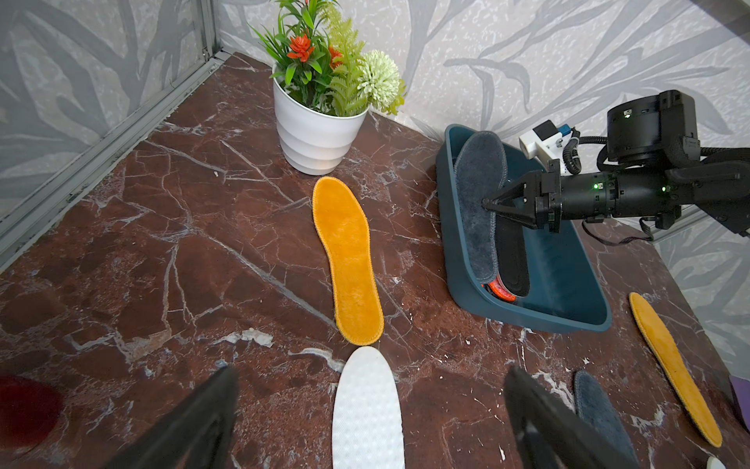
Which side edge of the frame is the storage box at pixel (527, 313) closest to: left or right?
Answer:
right
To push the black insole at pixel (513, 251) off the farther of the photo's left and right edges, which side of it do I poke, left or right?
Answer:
right
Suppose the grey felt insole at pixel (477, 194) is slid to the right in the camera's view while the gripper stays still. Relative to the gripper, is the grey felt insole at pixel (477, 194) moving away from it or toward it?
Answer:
away from it
